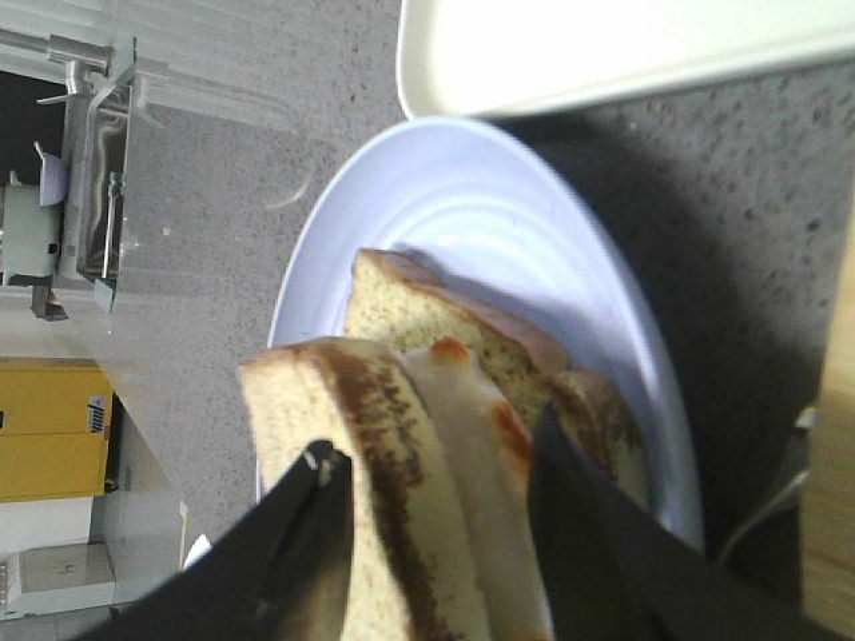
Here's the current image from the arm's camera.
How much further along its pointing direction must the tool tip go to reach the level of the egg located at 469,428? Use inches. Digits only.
1.4

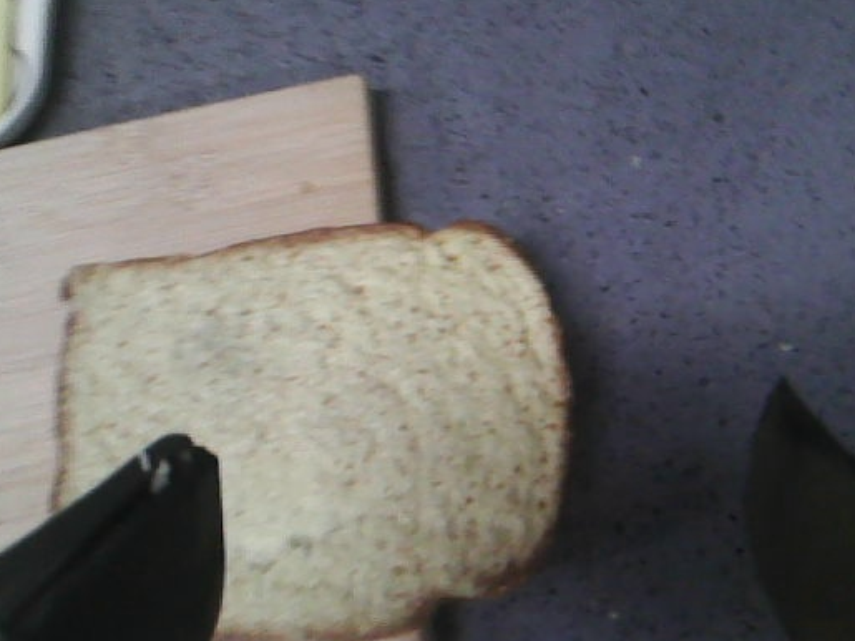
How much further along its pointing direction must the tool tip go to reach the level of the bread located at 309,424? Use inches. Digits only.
3.9

